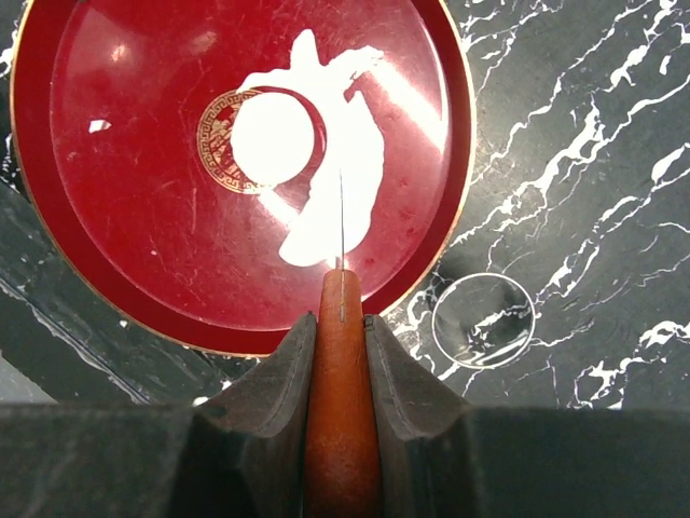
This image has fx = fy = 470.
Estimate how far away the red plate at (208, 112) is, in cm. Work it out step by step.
Actual size ≈ 30.3 cm
Edges: (24, 177), (466, 177)
Size in the image = 466 - 24 = 442 px
Distance = focal length × actual size / size in the image = 470 × 30.3 / 442 = 32.2 cm
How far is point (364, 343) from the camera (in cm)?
12.3
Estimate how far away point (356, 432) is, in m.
0.092
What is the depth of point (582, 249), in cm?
33.5
